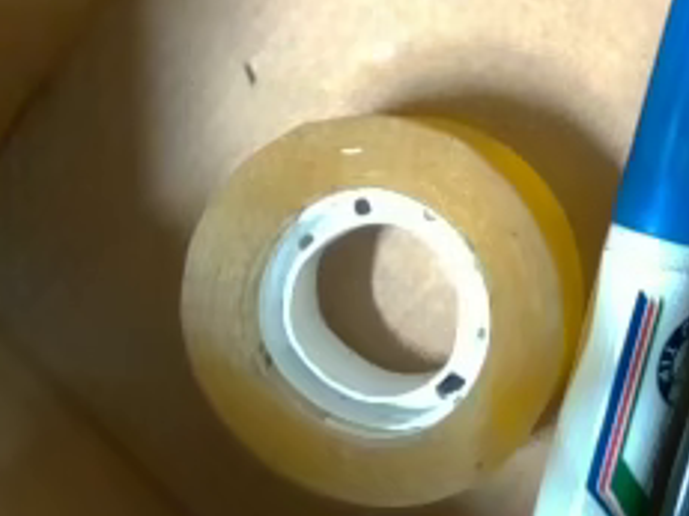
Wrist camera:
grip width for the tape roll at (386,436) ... 2.3 inches.
